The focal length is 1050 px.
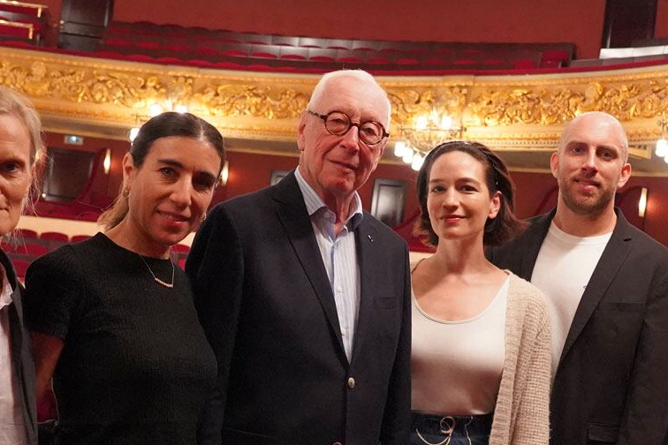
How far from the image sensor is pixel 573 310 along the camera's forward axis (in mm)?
2182

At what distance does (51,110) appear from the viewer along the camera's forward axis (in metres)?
14.1

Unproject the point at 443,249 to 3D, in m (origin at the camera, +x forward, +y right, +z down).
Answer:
(2.05, 0.21, 0.05)

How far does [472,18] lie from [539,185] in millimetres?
2591

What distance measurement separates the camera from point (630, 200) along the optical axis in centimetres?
1309

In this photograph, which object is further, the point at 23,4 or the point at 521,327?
the point at 23,4

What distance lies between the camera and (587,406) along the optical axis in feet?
6.83

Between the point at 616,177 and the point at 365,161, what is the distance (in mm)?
675

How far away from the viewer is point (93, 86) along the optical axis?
14168 mm

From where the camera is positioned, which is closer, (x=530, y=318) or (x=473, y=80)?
(x=530, y=318)

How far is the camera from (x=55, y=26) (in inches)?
607

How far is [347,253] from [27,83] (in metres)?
13.0

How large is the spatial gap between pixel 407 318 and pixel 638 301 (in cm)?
51

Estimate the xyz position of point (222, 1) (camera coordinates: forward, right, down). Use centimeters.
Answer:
(1583, -164, -324)

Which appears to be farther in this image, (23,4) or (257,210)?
(23,4)

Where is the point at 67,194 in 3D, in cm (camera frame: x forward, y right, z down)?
(1513, -380, -39)

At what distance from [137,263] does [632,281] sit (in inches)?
41.2

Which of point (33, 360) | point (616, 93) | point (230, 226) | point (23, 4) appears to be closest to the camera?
point (33, 360)

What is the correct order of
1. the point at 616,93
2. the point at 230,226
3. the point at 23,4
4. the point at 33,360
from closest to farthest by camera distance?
the point at 33,360 < the point at 230,226 < the point at 616,93 < the point at 23,4

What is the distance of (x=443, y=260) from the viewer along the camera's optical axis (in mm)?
2084

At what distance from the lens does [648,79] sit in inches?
456

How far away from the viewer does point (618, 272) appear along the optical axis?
2.12m

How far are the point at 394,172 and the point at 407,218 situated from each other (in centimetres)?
80
